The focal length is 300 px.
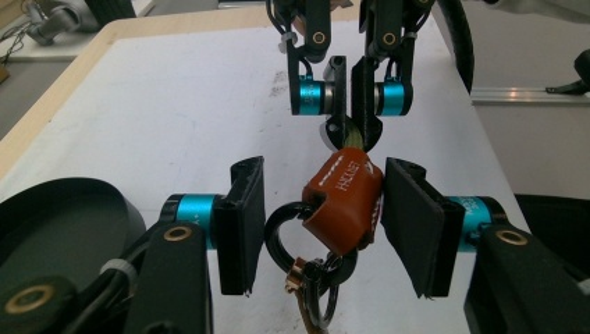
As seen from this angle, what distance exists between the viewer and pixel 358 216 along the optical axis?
0.097m

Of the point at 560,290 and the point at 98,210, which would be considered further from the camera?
the point at 98,210

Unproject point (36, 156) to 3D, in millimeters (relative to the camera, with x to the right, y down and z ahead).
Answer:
(-297, -12, 344)

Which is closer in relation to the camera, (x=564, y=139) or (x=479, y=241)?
(x=479, y=241)

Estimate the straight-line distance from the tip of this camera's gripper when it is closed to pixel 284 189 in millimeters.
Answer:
166

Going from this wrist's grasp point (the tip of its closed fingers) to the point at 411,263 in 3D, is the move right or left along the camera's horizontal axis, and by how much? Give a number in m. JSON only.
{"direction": "right", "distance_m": 0.021}

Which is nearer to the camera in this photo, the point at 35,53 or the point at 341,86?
the point at 341,86

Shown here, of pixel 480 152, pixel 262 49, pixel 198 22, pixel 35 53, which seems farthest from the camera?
pixel 35 53

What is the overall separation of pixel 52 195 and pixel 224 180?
0.163 m

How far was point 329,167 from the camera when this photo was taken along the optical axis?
0.362 feet

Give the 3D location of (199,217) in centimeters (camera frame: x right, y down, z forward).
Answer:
(-2.5, 1.3, 7.9)

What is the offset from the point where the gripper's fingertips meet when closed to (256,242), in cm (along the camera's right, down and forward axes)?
(-2.1, 1.5, -2.5)

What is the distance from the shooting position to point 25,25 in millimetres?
2132

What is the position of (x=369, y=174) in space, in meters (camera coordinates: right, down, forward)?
(0.026, 0.003, 0.107)

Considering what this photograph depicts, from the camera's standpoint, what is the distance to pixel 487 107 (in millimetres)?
1145

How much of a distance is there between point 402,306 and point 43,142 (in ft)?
1.388

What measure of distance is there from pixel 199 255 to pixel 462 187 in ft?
0.838

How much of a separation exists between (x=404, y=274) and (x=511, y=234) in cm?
17.1

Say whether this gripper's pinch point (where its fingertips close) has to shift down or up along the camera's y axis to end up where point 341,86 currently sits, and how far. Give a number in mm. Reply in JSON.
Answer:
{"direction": "up", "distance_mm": 41}

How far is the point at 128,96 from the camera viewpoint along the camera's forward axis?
39.5cm

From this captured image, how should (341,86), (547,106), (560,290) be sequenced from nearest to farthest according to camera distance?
(560,290) < (341,86) < (547,106)

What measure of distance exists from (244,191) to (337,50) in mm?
367

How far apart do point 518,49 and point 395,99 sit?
1.586m

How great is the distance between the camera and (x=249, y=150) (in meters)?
0.312

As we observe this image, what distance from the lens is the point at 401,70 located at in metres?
0.133

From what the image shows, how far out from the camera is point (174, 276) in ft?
0.185

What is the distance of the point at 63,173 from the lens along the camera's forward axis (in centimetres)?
32.4
